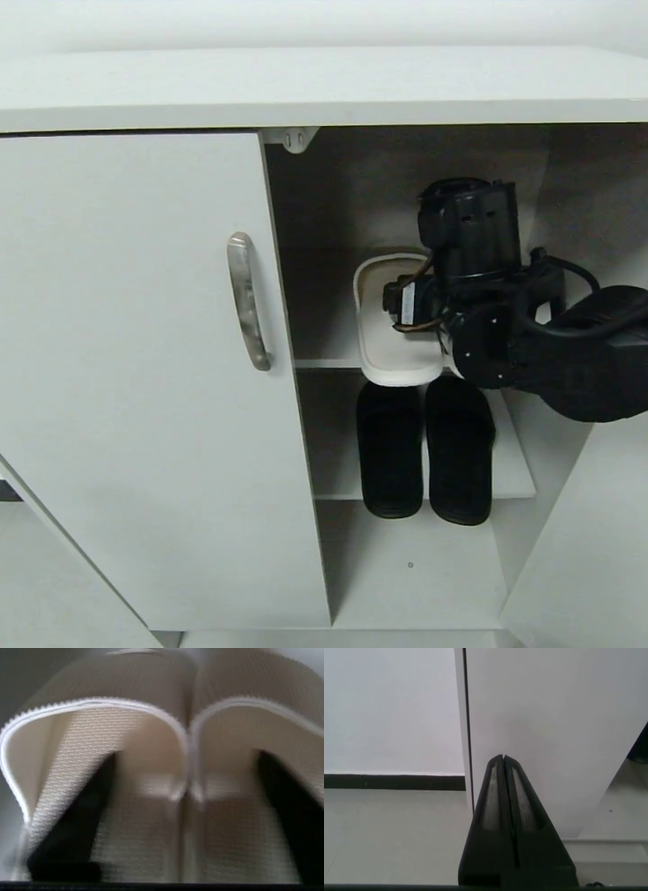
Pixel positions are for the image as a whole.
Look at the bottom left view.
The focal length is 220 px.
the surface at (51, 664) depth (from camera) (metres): 0.230
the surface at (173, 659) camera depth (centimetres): 21.1
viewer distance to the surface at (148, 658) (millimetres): 201
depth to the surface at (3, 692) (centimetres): 23.9
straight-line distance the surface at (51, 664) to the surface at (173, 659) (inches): 4.9
